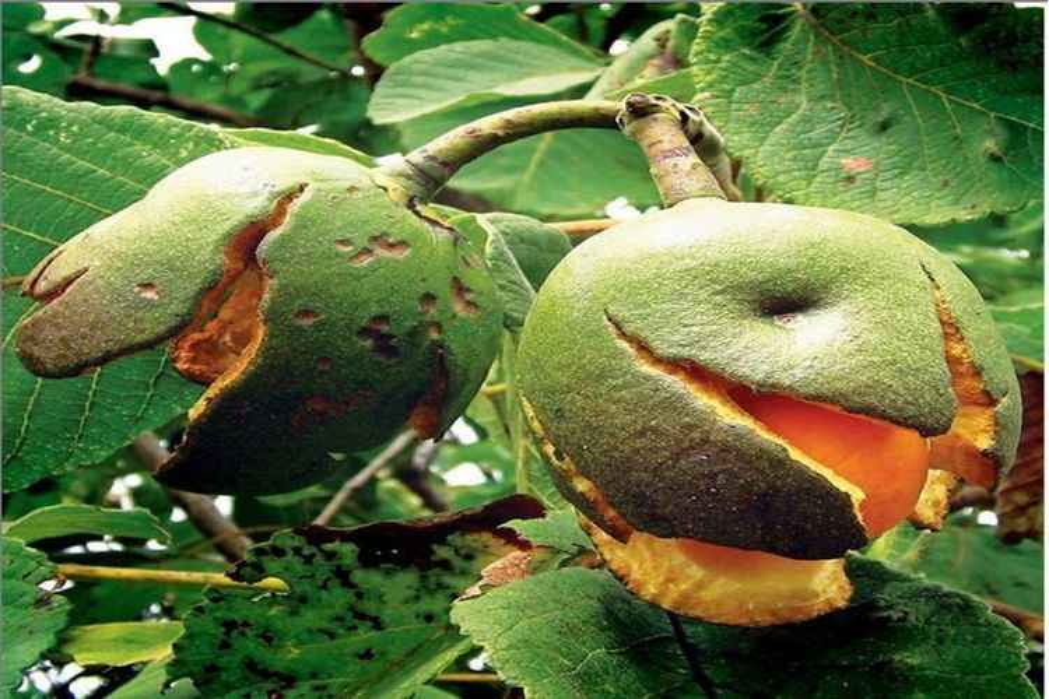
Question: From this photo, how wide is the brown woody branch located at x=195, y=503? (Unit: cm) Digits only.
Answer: 0.6

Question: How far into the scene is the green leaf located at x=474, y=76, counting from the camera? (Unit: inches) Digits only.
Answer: 19.7

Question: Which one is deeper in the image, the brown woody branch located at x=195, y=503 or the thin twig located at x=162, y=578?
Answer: brown woody branch

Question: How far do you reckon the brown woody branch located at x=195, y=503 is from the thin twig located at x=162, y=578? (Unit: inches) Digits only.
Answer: 5.1

